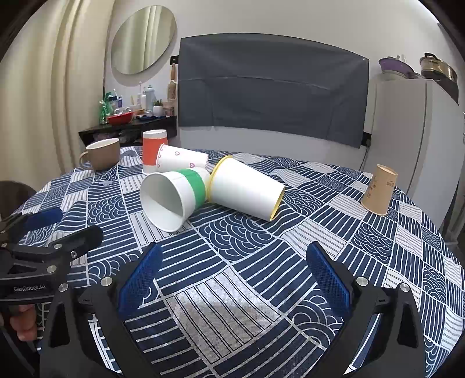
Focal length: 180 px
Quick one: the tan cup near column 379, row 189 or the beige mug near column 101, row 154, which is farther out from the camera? the beige mug
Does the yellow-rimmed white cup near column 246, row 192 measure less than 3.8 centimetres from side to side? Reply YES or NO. NO
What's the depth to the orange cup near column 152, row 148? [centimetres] 34 centimetres
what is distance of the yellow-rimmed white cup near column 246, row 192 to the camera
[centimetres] 23 centimetres
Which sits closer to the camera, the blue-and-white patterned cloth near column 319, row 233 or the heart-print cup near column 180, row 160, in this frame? the blue-and-white patterned cloth
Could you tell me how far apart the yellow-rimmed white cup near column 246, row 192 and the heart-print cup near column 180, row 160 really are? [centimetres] 14 centimetres
